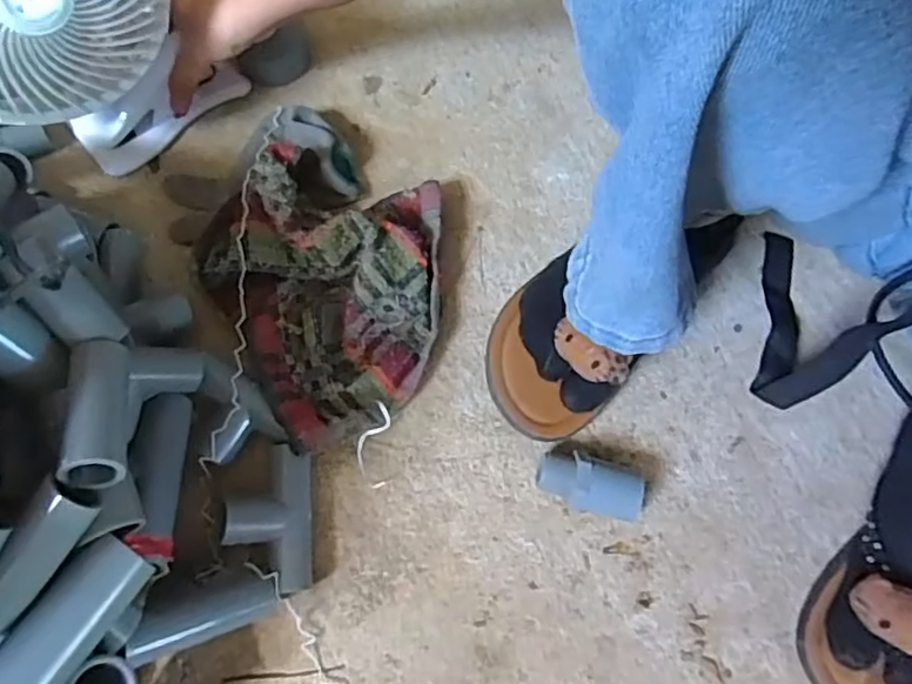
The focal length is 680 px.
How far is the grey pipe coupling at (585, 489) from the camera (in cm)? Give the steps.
Edges: (538, 466), (646, 501)
True span ≈ 7.4 cm
Span in pixels = √((646 - 538)² + (501 - 466)²) = 114 px
Depth = focal length × true span / span in pixels = 680 × 7.4 / 114 = 44.1 cm
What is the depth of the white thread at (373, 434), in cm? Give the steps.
Edges: (380, 402), (371, 489)
True span ≈ 6.0 cm
Span in pixels = √((380 - 371)² + (489 - 402)²) = 87 px
Depth = focal length × true span / span in pixels = 680 × 6.0 / 87 = 46.9 cm
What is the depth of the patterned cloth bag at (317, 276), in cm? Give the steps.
Edges: (308, 108), (308, 448)
True span ≈ 24.8 cm
Span in pixels = 448 - 108 = 340 px
Depth = focal length × true span / span in pixels = 680 × 24.8 / 340 = 49.6 cm
